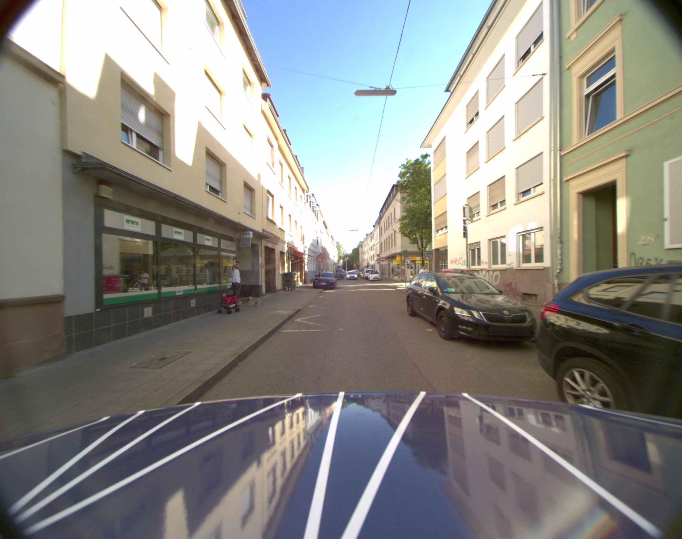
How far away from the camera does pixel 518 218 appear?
960 cm

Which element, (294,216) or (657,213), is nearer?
(657,213)

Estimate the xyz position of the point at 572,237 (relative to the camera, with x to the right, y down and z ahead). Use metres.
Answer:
(6.98, -1.05, 7.26)

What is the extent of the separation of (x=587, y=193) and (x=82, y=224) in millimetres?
12113

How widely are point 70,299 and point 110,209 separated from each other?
1867 millimetres

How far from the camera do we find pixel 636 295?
6.73 feet

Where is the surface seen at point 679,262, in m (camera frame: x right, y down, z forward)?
(6.97, -0.20, 4.95)

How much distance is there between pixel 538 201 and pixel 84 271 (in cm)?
1271

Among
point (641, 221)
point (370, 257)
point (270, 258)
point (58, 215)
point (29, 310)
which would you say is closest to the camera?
point (29, 310)

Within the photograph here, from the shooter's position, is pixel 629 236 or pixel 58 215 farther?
pixel 629 236

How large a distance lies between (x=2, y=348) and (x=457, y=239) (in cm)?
1695

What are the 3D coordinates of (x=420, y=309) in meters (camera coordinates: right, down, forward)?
(2.18, 1.03, 6.67)

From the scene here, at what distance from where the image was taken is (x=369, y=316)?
8.21 metres

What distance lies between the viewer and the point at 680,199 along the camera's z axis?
4869 millimetres

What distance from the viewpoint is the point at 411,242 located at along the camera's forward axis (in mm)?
28237

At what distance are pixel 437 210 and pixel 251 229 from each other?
44.5ft

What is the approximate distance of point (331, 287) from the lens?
19.7 m

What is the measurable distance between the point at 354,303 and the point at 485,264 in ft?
22.5

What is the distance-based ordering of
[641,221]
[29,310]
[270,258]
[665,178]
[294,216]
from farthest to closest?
[294,216] → [270,258] → [641,221] → [665,178] → [29,310]

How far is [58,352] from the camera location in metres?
3.86

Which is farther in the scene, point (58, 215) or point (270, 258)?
point (270, 258)

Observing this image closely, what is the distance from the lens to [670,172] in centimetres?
502

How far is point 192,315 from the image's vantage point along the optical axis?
24.2 feet
